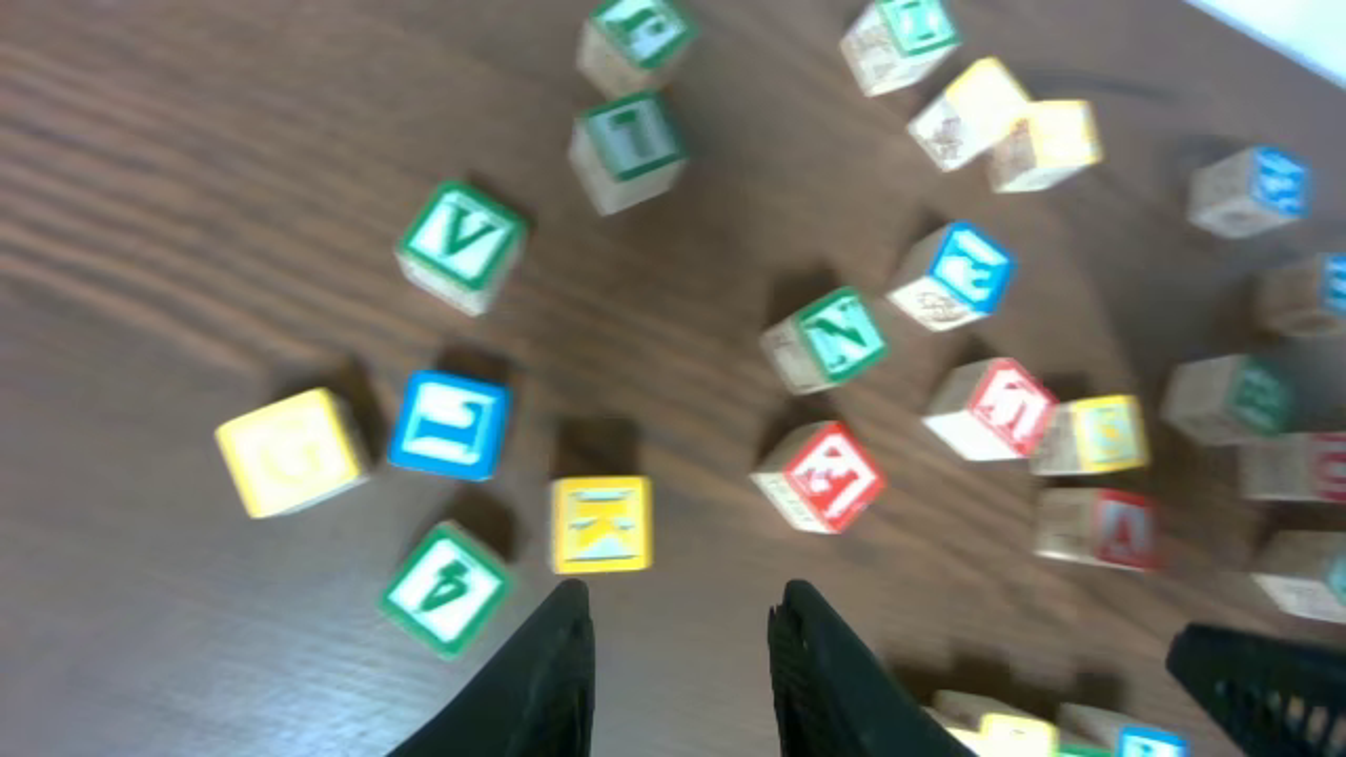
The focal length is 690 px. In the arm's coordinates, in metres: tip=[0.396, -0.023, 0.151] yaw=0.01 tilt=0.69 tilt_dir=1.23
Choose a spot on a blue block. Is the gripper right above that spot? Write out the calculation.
Blue block: at (446, 442)
Where the gripper would land: (564, 556)
Offset right in the image ≈ -0.038 m
Offset up in the image ≈ 0.035 m
Image right, in the arm's axes = (cos(yaw), sin(yaw)) = (cos(0.01), sin(0.01)) = (1.000, 0.010)
Image up, in the arm's axes = (-sin(yaw), cos(yaw)) = (-0.010, 1.000)
Move = offset right · image right + offset up · image up = -0.038 · (1.000, 0.010) + 0.035 · (-0.010, 1.000) = (-0.038, 0.035) m
Target = tip + move = (0.396, -0.023) + (-0.038, 0.035) = (0.358, 0.012) m
Length of the move = √((-0.038)² + 0.035²) = 0.052 m
Lined up (within 0.02 m)? 0.052 ≥ 0.02, so no
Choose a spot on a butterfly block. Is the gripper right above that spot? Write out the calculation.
Butterfly block: at (446, 591)
Where the gripper would land: (564, 556)
Offset right in the image ≈ -0.035 m
Offset up in the image ≈ -0.011 m
Image right, in the arm's axes = (cos(yaw), sin(yaw)) = (cos(0.01), sin(0.01)) = (1.000, 0.010)
Image up, in the arm's axes = (-sin(yaw), cos(yaw)) = (-0.010, 1.000)
Move = offset right · image right + offset up · image up = -0.035 · (1.000, 0.010) + (-0.011) · (-0.010, 1.000) = (-0.035, -0.011) m
Target = tip + move = (0.396, -0.023) + (-0.035, -0.011) = (0.361, -0.034) m
Length of the move = √((-0.035)² + (-0.011)²) = 0.037 m
Lined up (within 0.02 m)? 0.037 ≥ 0.02, so no
